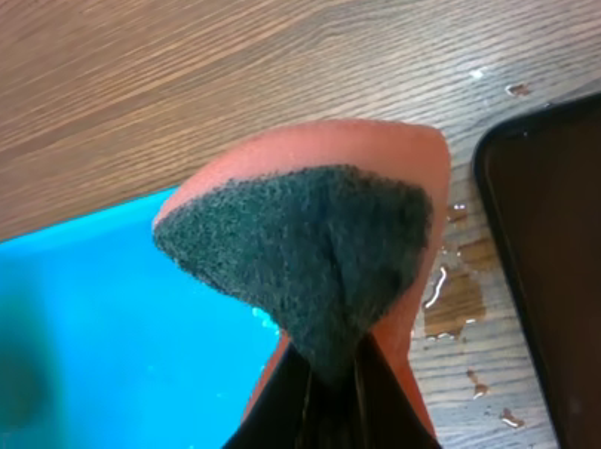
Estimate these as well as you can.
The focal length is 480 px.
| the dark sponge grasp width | 3.5 cm. |
